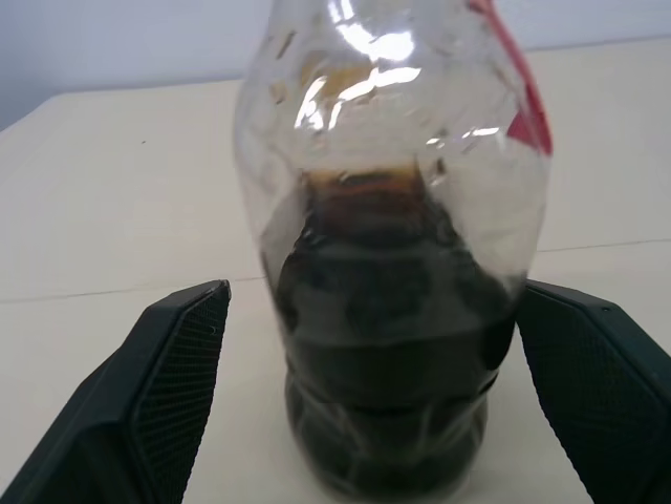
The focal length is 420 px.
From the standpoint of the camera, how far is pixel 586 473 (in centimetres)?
7.1

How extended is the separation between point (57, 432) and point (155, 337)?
1.8cm

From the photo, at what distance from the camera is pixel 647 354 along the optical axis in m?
0.063

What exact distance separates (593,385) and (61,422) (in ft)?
0.272

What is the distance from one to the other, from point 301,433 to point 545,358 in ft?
0.201

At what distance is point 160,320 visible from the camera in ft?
0.235

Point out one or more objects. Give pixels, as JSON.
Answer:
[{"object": "drink", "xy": [383, 345]}]

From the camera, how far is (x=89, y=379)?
0.061 m

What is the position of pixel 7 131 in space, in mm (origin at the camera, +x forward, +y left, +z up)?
(422, 340, 127)

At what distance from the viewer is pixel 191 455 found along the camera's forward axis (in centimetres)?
7.1

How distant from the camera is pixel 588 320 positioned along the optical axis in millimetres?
72

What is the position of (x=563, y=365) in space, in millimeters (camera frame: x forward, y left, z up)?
(77, -43, -21)

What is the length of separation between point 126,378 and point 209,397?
0.026 m

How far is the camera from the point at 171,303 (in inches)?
3.05

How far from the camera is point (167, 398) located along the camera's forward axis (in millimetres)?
64
